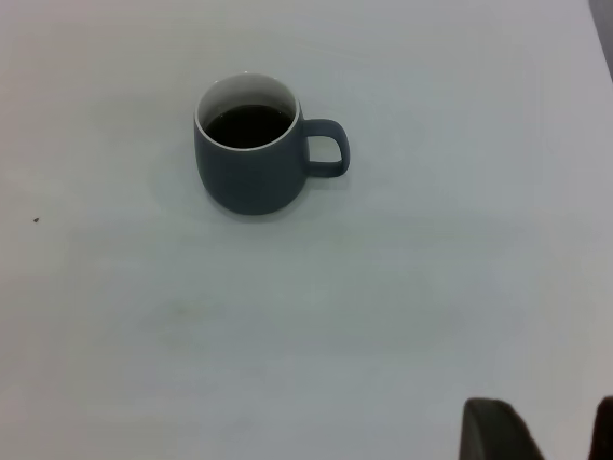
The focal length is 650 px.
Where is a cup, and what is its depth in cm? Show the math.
Pixel: (253, 180)
Opposite edges: (229, 78), (295, 197)
Apparent size = sqrt((295 - 229)^2 + (197 - 78)^2) = 136 px
Real size ≈ 11.0 cm
Depth = focal length * real size / apparent size = 650 * 11.0 / 136 = 52.6 cm
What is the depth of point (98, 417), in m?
0.482
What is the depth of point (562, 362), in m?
0.502
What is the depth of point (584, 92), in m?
0.630
